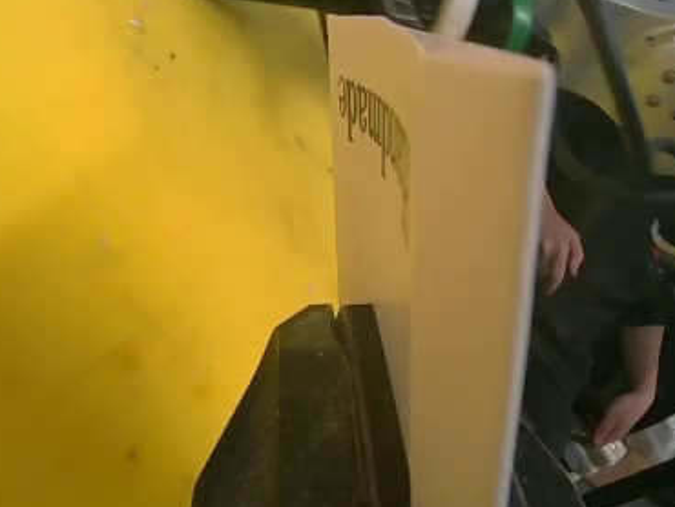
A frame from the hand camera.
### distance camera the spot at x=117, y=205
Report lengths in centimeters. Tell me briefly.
Measured from the camera, the spot at x=117, y=205 is 17.1 cm away.

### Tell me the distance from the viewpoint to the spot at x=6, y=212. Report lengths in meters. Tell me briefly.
The spot at x=6, y=212 is at a depth of 0.143 m.

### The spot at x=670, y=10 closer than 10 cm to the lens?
No.

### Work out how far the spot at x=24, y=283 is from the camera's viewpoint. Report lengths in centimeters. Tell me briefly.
Relative to the camera, the spot at x=24, y=283 sits at a depth of 13.7 cm.

